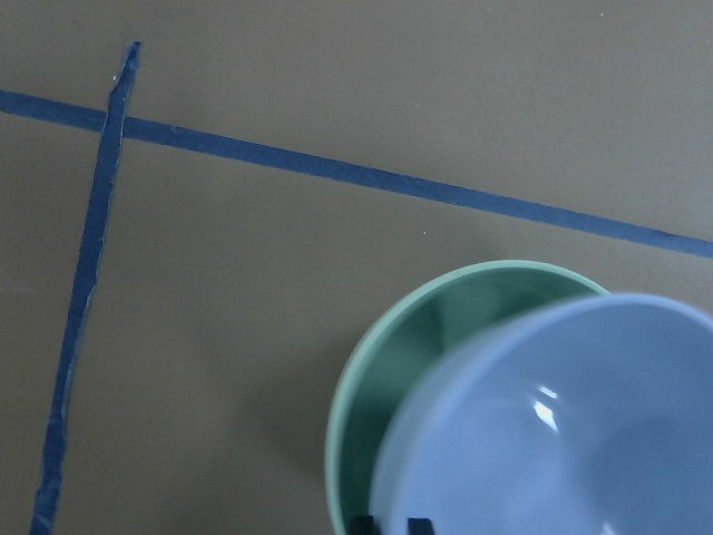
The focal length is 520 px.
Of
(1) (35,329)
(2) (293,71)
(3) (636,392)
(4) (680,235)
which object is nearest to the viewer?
(3) (636,392)

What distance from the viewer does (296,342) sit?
251 mm

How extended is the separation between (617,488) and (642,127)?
0.640 feet

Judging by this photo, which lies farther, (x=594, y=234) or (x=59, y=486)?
(x=594, y=234)

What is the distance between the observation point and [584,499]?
216mm

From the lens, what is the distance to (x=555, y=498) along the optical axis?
215 mm

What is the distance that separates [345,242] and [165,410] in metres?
0.115

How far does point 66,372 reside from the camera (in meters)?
0.231

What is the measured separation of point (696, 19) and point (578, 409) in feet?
0.806

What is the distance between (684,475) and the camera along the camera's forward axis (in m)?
0.204

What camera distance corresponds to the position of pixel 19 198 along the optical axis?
22.9 cm

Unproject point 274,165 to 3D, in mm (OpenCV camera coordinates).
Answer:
(-40, -51, 250)

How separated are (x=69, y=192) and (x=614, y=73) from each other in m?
0.288

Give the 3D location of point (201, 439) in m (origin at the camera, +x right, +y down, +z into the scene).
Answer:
(-0.073, 0.079, 0.242)

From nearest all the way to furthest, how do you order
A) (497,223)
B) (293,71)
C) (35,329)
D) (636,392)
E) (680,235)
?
(636,392) < (35,329) < (293,71) < (497,223) < (680,235)

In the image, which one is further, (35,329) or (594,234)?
(594,234)

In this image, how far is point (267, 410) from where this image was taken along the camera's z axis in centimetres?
24.8

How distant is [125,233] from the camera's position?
237mm

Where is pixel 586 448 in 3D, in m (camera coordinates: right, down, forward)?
(0.097, 0.075, 0.218)

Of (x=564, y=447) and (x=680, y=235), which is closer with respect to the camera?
(x=564, y=447)

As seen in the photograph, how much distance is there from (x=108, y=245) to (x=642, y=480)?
0.821 feet

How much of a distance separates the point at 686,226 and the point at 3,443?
365mm

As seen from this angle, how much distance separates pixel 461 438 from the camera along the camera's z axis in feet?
0.697
